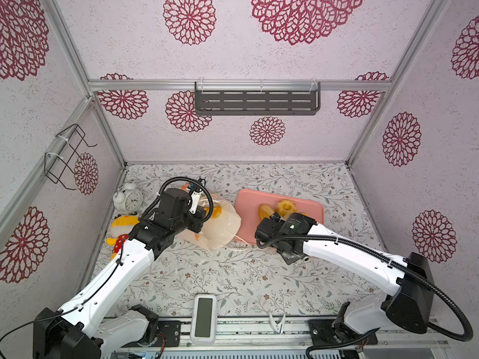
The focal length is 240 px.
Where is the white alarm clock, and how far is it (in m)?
(129, 199), 0.999 m
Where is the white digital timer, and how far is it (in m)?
(203, 330), 0.724 m
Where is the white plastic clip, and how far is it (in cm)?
(278, 328), 75.3 cm
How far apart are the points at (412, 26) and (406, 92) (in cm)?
21.8
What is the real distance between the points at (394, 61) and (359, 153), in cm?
43.3
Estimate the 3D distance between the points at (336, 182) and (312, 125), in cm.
30.1
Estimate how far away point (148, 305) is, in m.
0.81
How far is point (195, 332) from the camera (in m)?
0.72
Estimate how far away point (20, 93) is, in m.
0.66
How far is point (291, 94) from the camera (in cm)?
96.2
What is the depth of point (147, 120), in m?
1.09
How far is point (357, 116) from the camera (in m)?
1.09
